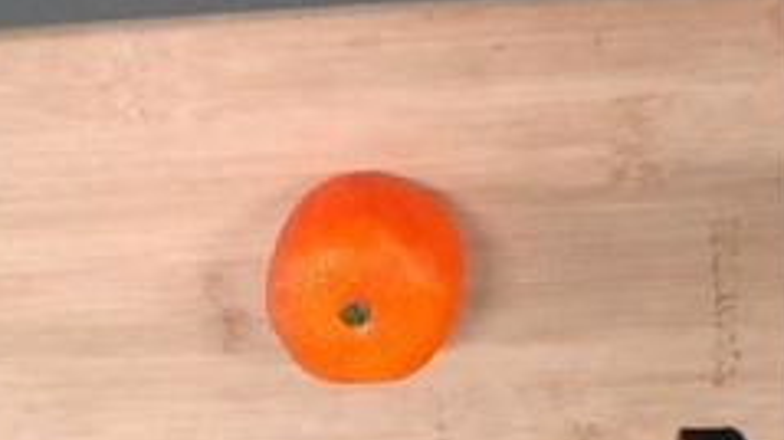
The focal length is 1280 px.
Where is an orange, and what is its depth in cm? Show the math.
Position in the image: (365, 277)
Edges: (365, 172), (365, 382)
Size in the image = 382 - 172 = 210 px
Real size ~ 7.2 cm
Distance from the camera = focal length * real size / size in the image = 1280 * 7.2 / 210 = 43.9 cm
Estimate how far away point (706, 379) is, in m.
0.483
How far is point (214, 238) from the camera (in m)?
0.477
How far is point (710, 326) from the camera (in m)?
0.477
